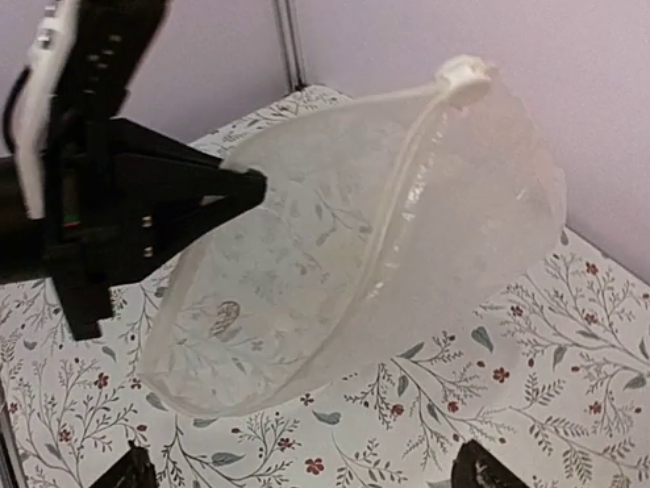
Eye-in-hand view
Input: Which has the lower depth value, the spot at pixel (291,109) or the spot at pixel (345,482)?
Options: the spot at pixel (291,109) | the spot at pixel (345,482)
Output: the spot at pixel (345,482)
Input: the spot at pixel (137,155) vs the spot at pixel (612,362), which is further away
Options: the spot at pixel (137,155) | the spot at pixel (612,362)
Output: the spot at pixel (612,362)
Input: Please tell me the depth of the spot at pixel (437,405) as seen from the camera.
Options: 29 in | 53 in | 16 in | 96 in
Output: 16 in
